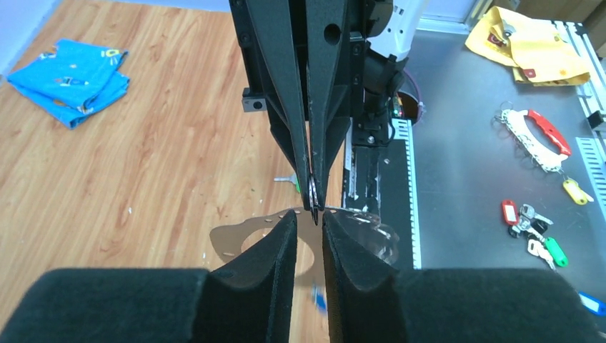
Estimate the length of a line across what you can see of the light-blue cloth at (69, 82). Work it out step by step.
Physical size ≈ 18.8 cm
Edges: (38, 105), (117, 49)
Apparent size = √((117 − 38)² + (105 − 49)²) = 97 px
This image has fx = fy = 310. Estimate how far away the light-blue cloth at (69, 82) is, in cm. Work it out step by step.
Distance = focal length × physical size / apparent size = 310 × 18.8 / 97 = 60.1 cm
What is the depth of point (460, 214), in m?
0.535
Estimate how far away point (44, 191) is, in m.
0.522
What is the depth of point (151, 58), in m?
0.670
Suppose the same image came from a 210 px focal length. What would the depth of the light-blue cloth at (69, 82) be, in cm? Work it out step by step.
Distance = focal length × physical size / apparent size = 210 × 18.8 / 97 = 40.7 cm
